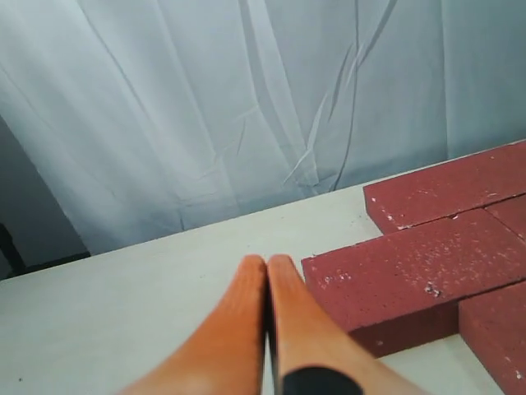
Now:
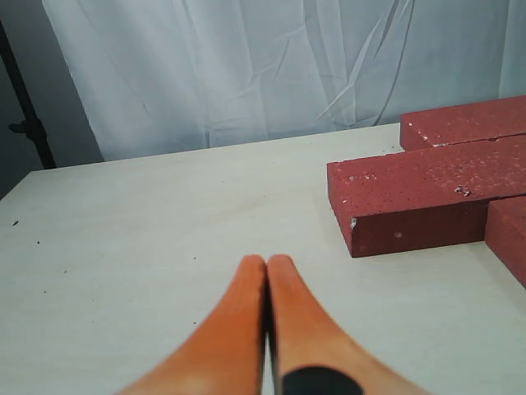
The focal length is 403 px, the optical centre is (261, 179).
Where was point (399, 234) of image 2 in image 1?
[381, 342]
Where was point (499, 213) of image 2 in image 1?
[469, 317]
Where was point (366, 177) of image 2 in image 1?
[341, 277]
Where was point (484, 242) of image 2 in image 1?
[459, 335]
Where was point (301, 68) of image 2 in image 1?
[261, 143]
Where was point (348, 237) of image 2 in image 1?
hidden
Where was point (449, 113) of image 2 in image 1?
[408, 182]
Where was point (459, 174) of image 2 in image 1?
[427, 267]
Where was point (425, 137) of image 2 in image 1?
[389, 217]
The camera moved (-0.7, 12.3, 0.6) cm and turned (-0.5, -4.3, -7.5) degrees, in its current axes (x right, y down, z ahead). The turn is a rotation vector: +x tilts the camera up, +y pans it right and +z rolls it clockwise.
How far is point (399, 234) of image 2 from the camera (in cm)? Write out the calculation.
Same point in image 1: (381, 342)
Lens distortion: small
With the camera's turn undone = (381, 342) rotated by (0.5, 4.3, 7.5) degrees = (391, 358)
Disparity in y = 358 − 234 = 124 px
Pixels from centre = 358 − 179 = 179 px
Depth = (focal length × move down − pixels from centre × move ahead) ÷ disparity = (403 × 12.3 − 179 × 0.6) ÷ 124 = (4956.9 − 107.4) ÷ 124 = 4849.5 ÷ 124 = 39.1 cm
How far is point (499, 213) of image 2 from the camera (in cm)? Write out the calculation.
Same point in image 1: (469, 317)
Lens distortion: small
With the camera's turn undone = (469, 317) rotated by (0.5, 4.3, 7.5) degrees = (487, 348)
Disparity in y = 348 − 213 = 135 px
Pixels from centre = 348 − 179 = 169 px
Depth = (focal length × move down − pixels from centre × move ahead) ÷ disparity = (403 × 12.3 − 169 × 0.6) ÷ 135 = (4956.9 − 101.4) ÷ 135 = 4855.5 ÷ 135 = 36.0 cm
